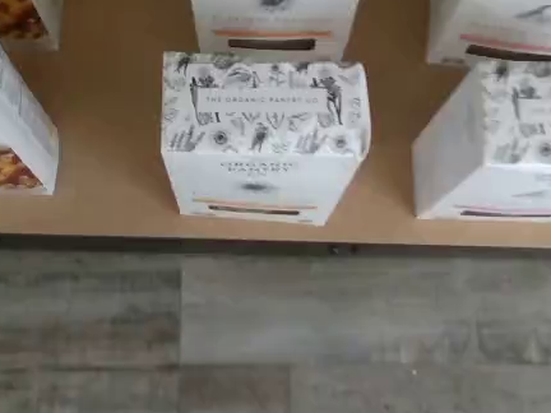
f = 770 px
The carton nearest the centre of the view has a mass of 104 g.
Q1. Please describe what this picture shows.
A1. The picture shows several white printed cartons, the central one marked "The Organic Pantry Co", spaced apart on a brown surface above a grey wood-patterned floor.

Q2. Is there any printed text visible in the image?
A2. Yes, printed text is visible in the image.

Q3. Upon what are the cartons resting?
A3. The cartons are resting on a flat brown surface.

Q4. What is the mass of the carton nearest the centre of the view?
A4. The mass of that carton is 104 g.

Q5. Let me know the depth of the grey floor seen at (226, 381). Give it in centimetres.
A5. The grey floor seen at (226, 381) appears at a camera distance of 66.9 cm.

